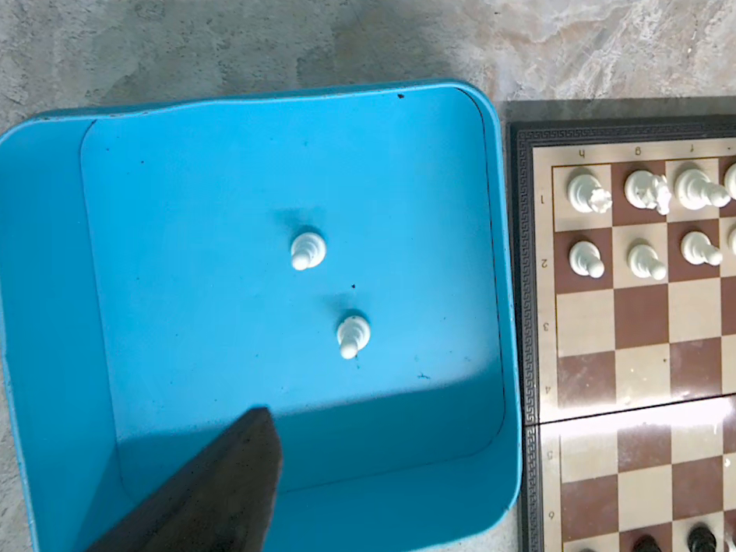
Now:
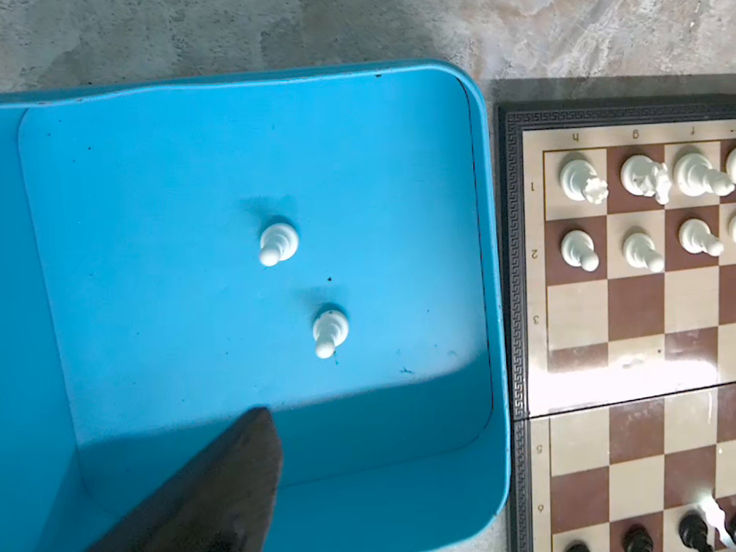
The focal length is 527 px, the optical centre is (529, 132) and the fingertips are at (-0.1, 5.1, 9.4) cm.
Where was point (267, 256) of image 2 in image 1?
[298, 262]
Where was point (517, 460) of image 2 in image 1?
[528, 466]
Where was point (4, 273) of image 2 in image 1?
[65, 273]
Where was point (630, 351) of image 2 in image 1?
[636, 359]
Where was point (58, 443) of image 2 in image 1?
[101, 437]
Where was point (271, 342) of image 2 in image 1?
[298, 346]
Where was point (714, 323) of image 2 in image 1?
[717, 333]
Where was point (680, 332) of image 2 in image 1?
[684, 342]
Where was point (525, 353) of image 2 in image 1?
[536, 359]
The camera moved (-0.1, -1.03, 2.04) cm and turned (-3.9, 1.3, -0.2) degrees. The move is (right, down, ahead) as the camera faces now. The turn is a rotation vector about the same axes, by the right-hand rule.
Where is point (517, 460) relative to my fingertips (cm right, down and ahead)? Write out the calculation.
In image 1: (528, 466)
Lens distortion: small
With the camera's turn undone = (528, 466) rotated by (3.9, -1.3, 0.2) degrees = (515, 418)
Disparity in y = 418 - 460 = -42 px
Pixels from centre = 418 - 132 = 286 px
Depth = (focal length × move down - pixels from centre × move ahead) / disparity = (527 × (-1.03) - 286 × 2.04) / (-42) = (-542.81 - 583.44) / (-42) = -1126.25 / (-42) = 26.8 cm
Right of the camera ≈ -0.6 cm
Down from the camera ≈ 15.6 cm
From the fingertips = (right, down, depth) - fingertips = (-0.6, 15.6, 26.8) - (-0.1, 5.1, 9.4) = (-0.5, 10.5, 17.4) cm
Would closing now pinch that exact spot? no
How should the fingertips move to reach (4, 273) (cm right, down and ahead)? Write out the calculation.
In image 1: (65, 273)
Lens distortion: small
With the camera's turn undone = (65, 273) rotated by (3.9, -1.3, 0.2) degrees = (51, 236)
Disparity in x = 51 - 4 = 47 px
Pixels from centre = 51 - 529 = -478 px
Depth = (focal length × move right - pixels from centre × move ahead) / disparity = (527 × (-0.1) - (-478) × 2.04) / 47 = (-52.7 - (-975.12)) / 47 = 922.42 / 47 = 19.6 cm
Right of the camera ≈ -19.6 cm
Down from the camera ≈ 4.9 cm
From the fingertips = (right, down, depth) - fingertips = (-19.6, 4.9, 19.6) - (-0.1, 5.1, 9.4) = (-19.5, -0.2, 10.2) cm
Would closing now pinch that exact spot? no
